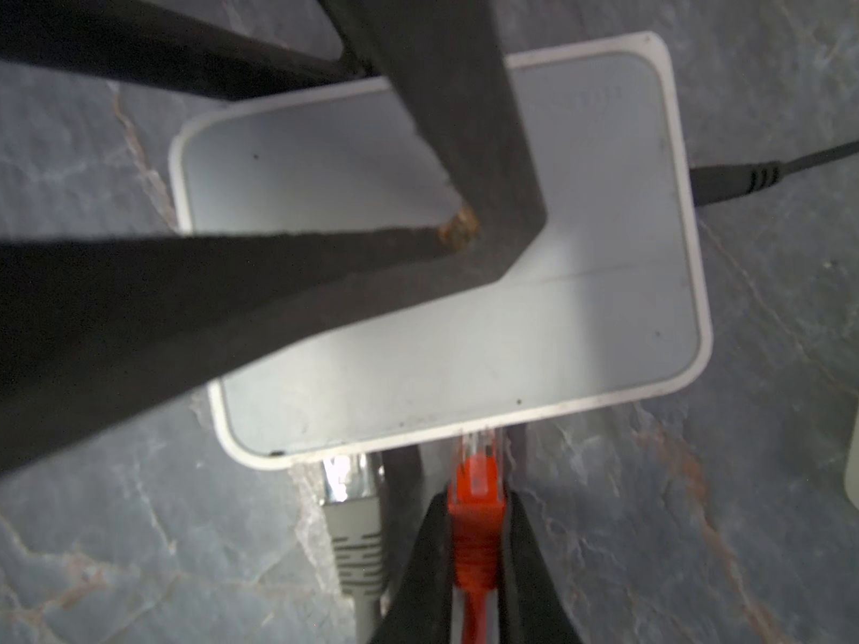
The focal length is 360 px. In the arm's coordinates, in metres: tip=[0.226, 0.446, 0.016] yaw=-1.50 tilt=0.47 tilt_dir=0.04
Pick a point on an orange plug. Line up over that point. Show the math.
Orange plug: pixel (477, 468)
Where the gripper would land: (468, 507)
Offset right in the image ~ 0.002 m
Offset up in the image ~ 0.016 m
Image right, in the arm's axes = (cos(yaw), sin(yaw)) = (cos(-1.50), sin(-1.50)) = (0.071, -0.997)
Image up, in the arm's axes = (-sin(yaw), cos(yaw)) = (0.997, 0.071)
Move = offset right * image right + offset up * image up = 0.002 * (0.071, -0.997) + 0.016 * (0.997, 0.071) = (0.016, -0.001) m
Goal = tip + move = (0.226, 0.446) + (0.016, -0.001) = (0.242, 0.445) m
Distance to move = sqrt(0.016**2 + (-0.001)**2) = 0.016 m
Already lined up (within 0.02 m)? 0.016 < 0.02, so yes
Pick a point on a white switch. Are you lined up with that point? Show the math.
White switch: pixel (594, 334)
Where the gripper would land: (468, 507)
Offset right in the image ~ 0.026 m
Offset up in the image ~ 0.046 m
Image right, in the arm's axes = (cos(yaw), sin(yaw)) = (cos(-1.50), sin(-1.50)) = (0.071, -0.997)
Image up, in the arm's axes = (-sin(yaw), cos(yaw)) = (0.997, 0.071)
Move = offset right * image right + offset up * image up = 0.026 * (0.071, -0.997) + 0.046 * (0.997, 0.071) = (0.048, -0.023) m
Goal = tip + move = (0.226, 0.446) + (0.048, -0.023) = (0.274, 0.423) m
Distance to move = sqrt(0.048**2 + (-0.023)**2) = 0.053 m
Lined up (within 0.02 m)? 0.053 >= 0.02, so no
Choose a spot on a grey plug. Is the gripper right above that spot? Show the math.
Grey plug: pixel (350, 490)
Where the gripper would land: (468, 507)
Offset right in the image ~ -0.030 m
Offset up in the image ~ 0.008 m
Image right, in the arm's axes = (cos(yaw), sin(yaw)) = (cos(-1.50), sin(-1.50)) = (0.071, -0.997)
Image up, in the arm's axes = (-sin(yaw), cos(yaw)) = (0.997, 0.071)
Move = offset right * image right + offset up * image up = -0.030 * (0.071, -0.997) + 0.008 * (0.997, 0.071) = (0.006, 0.030) m
Goal = tip + move = (0.226, 0.446) + (0.006, 0.030) = (0.232, 0.476) m
Distance to move = sqrt(0.006**2 + 0.030**2) = 0.031 m
Lined up (within 0.02 m)? 0.031 >= 0.02, so no
